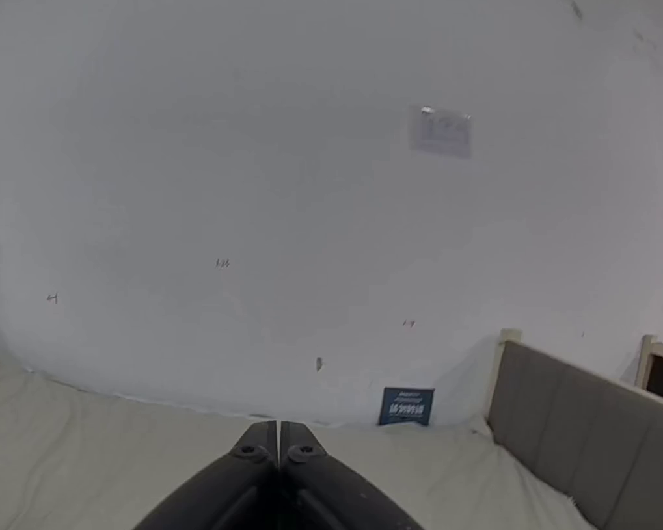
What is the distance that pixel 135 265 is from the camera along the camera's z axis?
109.1 centimetres

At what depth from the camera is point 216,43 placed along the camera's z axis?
109.8cm

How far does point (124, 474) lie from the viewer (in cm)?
59.9

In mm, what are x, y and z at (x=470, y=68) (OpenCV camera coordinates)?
(522, -707, 1177)

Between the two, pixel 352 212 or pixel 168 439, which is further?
pixel 352 212

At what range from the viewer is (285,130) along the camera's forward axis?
1.13 meters

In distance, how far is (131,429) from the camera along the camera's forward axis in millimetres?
799

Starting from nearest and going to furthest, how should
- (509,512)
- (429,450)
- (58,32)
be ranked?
(509,512) → (429,450) → (58,32)

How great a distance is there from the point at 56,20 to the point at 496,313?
2.09 metres

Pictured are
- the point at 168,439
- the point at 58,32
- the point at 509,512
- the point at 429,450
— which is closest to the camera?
the point at 509,512

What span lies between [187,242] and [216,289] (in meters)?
0.18

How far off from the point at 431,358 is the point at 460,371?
0.406ft

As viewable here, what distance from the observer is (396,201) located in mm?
1160

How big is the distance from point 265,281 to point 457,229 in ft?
2.11

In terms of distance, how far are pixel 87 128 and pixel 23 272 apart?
597 mm

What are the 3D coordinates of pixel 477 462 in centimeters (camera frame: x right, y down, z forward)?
(39.7, 51.3, 84.6)

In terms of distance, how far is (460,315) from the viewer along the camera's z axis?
118.1 cm

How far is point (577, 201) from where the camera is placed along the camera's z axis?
3.982 feet

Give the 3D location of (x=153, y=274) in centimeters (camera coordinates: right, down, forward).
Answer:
(-57.0, 3.2, 109.7)

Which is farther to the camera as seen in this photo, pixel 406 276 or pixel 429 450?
pixel 406 276

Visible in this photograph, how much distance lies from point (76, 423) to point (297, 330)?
2.300ft

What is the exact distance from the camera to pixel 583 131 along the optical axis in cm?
121.5

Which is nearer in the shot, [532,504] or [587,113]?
[532,504]
